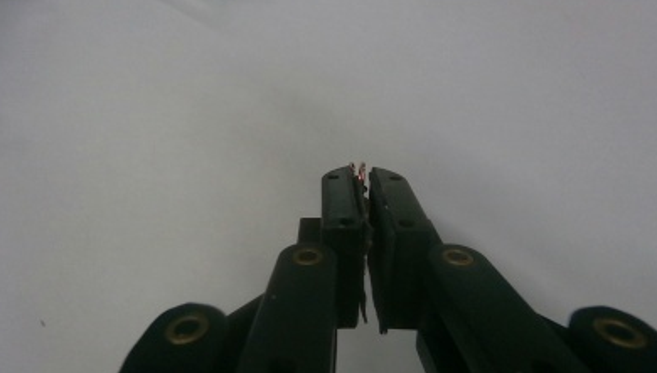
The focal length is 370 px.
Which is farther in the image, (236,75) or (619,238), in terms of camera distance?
(236,75)

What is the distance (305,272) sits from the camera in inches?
2.72

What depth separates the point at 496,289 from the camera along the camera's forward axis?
0.209 ft

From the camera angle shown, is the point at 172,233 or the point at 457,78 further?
the point at 457,78

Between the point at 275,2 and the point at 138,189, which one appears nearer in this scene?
the point at 138,189

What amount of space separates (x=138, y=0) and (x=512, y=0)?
0.775ft

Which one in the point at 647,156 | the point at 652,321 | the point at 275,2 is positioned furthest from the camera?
the point at 275,2

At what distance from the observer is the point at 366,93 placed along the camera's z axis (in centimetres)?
19.9

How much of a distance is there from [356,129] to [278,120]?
0.04 meters

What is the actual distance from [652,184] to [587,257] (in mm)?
52

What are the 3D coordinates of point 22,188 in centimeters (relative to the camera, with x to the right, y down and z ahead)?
(-15.8, 0.1, 18.5)

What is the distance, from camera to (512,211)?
0.559 ft

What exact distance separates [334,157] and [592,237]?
0.403 feet

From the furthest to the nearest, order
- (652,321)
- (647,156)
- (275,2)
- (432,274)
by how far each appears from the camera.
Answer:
(275,2), (647,156), (652,321), (432,274)

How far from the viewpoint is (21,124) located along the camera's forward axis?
0.20m

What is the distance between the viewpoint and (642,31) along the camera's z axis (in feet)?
0.68

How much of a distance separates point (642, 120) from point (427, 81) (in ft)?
0.36

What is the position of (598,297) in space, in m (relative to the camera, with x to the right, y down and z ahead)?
(0.114, 0.047, 0.155)

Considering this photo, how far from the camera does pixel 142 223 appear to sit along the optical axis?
17.6cm

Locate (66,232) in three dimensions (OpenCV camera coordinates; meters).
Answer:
(-0.128, 0.022, 0.175)

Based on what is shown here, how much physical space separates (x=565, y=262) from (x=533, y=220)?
0.071 feet

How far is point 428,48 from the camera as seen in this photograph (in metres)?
0.21

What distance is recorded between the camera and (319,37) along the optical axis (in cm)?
21.5
